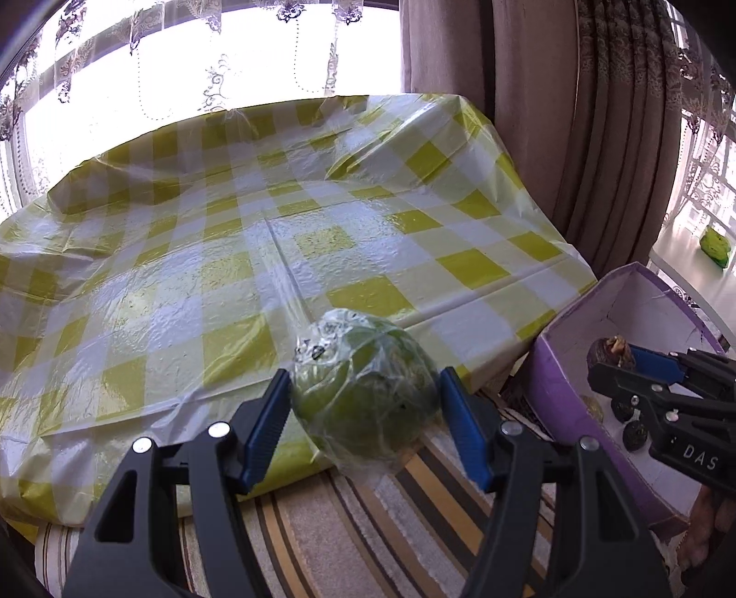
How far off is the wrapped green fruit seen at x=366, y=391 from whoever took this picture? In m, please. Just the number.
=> 0.089
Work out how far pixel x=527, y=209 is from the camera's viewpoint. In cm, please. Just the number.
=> 33.2
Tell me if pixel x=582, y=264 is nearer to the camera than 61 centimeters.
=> Yes.
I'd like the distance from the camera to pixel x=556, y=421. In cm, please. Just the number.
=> 16.9
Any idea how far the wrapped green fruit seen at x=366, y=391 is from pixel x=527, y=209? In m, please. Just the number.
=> 0.362
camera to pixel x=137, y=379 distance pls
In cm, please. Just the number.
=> 16.3
